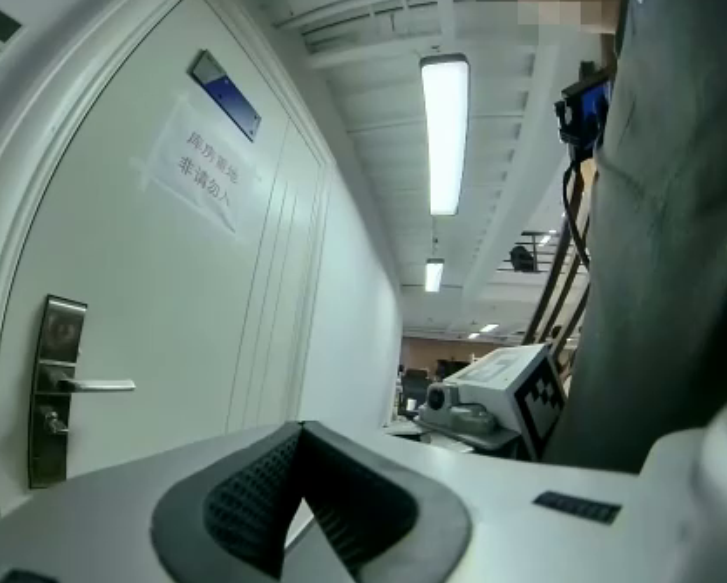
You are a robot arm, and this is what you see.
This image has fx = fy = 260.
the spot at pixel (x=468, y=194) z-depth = 2.30 meters
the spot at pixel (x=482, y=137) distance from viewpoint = 1.65 meters
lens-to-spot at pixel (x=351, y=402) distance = 1.99 meters
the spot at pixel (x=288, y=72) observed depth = 0.88 meters
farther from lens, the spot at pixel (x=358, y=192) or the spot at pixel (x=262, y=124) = the spot at pixel (x=358, y=192)
